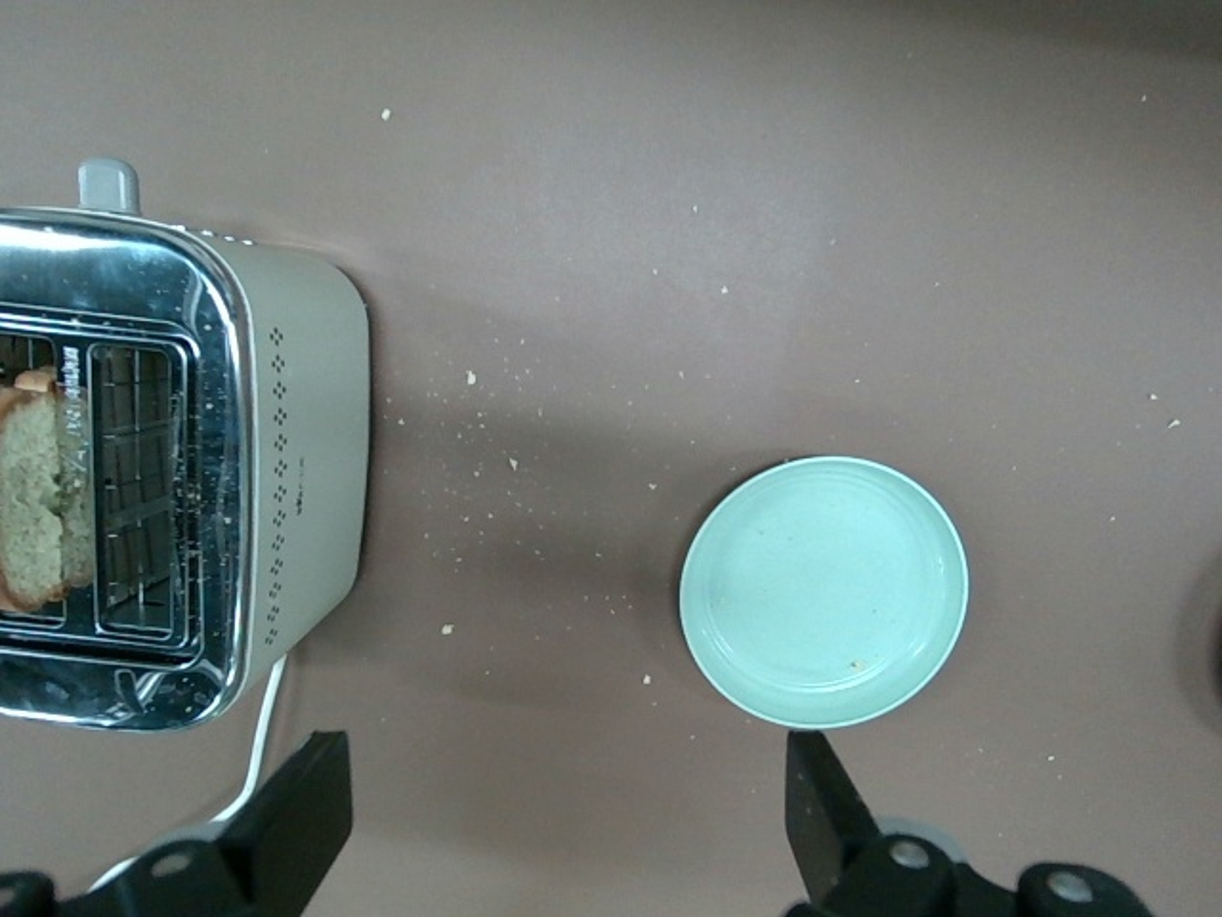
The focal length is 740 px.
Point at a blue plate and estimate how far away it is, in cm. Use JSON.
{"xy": [825, 574], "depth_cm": 52.6}
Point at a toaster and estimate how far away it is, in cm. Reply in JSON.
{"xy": [205, 352], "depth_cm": 32.4}
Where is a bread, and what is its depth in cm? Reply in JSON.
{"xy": [44, 482], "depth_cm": 32.7}
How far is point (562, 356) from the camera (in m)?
0.505
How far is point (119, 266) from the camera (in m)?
0.317
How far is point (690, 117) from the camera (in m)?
0.474
